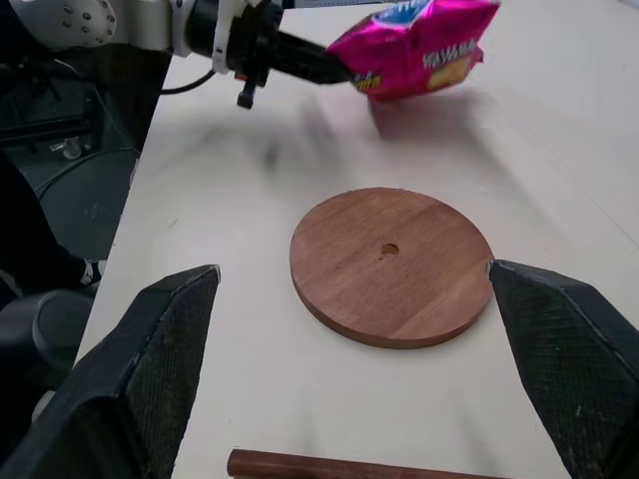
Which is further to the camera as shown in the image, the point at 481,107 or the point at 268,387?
the point at 481,107

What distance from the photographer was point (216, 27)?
32.0 centimetres

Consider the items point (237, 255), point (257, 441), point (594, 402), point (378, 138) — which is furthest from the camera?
point (378, 138)

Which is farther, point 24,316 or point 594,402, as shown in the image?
point 24,316

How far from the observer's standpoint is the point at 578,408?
68mm

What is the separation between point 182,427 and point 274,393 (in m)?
0.144

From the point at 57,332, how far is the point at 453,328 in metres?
0.342

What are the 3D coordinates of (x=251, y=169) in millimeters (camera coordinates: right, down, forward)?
(-61, -69, 360)

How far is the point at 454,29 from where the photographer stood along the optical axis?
1.085 ft

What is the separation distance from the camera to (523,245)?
0.289 meters

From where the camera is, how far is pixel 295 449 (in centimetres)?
19.5

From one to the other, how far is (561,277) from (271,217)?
25.2cm

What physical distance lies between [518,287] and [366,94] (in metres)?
0.338

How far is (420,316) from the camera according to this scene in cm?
23.4

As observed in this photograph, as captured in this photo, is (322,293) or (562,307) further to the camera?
(322,293)

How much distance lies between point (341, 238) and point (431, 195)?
10.0cm

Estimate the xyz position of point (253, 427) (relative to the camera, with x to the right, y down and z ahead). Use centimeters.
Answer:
(-3.4, 9.4, 20.3)

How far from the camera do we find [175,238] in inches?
11.85

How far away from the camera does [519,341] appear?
0.287 feet

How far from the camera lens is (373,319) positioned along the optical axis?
23.4 cm

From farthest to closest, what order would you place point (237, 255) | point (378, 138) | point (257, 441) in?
point (378, 138)
point (237, 255)
point (257, 441)

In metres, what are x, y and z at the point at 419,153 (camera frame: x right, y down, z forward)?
(0.096, -0.087, 0.375)

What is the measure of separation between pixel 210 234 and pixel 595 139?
1.252 ft
